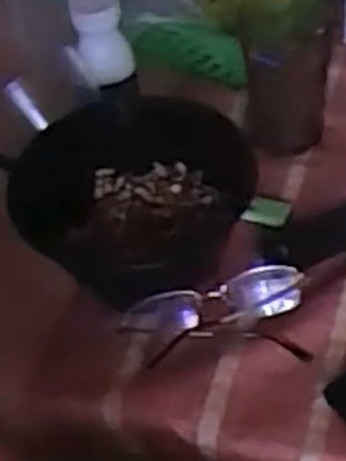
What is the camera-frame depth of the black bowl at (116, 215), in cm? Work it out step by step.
Edges: (6, 192), (256, 192)
Physical size across the view ≈ 18.3 cm
Size in the image = 256 - 6 = 250 px
Focal length ≈ 910 px
Depth = focal length · physical size / size in the image = 910 · 18.3 / 250 = 66.6 cm
